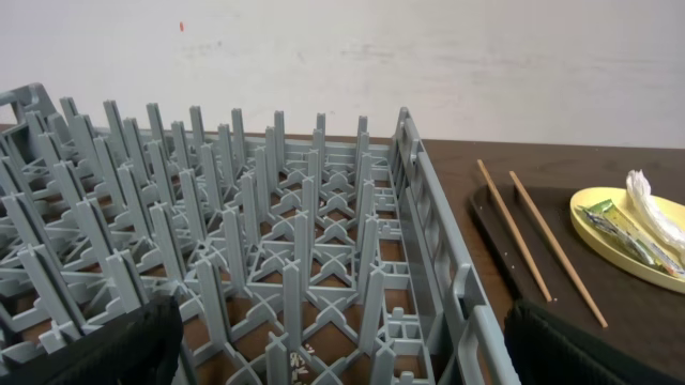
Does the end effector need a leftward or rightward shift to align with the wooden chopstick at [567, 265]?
Going by the photo, right.
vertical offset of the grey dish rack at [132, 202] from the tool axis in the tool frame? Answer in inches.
The up/down offset of the grey dish rack at [132, 202] from the tool axis, in the gripper's own frame, is 2.9 in down.
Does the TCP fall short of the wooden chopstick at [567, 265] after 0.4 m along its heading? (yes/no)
no
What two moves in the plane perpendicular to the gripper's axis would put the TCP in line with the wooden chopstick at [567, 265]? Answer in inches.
The gripper should go 8.9 in right and 5.8 in down.
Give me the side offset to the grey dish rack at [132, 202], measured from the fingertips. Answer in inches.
Maybe 7.6 in left.
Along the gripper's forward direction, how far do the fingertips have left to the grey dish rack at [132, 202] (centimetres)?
The grey dish rack at [132, 202]: 20.5 cm.
